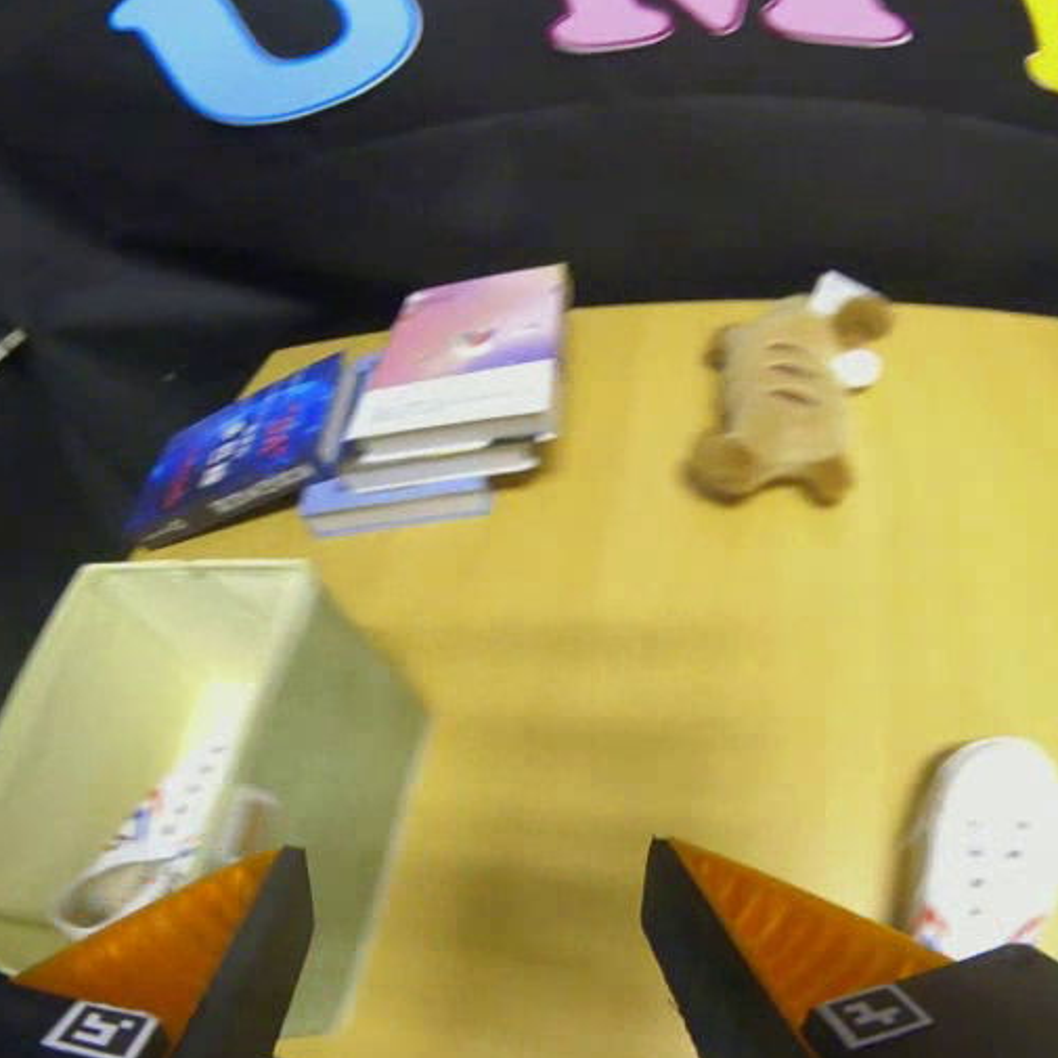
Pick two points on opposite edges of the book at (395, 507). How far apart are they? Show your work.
Real size ≈ 16.2 cm
Edge pixels: (300, 507), (489, 507)
Size in pixels = 489 - 300 = 189 px
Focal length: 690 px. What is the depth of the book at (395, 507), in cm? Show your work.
Distance from the camera = focal length * real size / size in pixels = 690 * 16.2 / 189 = 59.1 cm
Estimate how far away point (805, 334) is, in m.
0.460
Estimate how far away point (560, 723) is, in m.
0.411
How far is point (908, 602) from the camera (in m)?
0.372
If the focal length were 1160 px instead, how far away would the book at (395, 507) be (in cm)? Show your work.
Distance from the camera = focal length * real size / size in pixels = 1160 * 16.2 / 189 = 99.4 cm
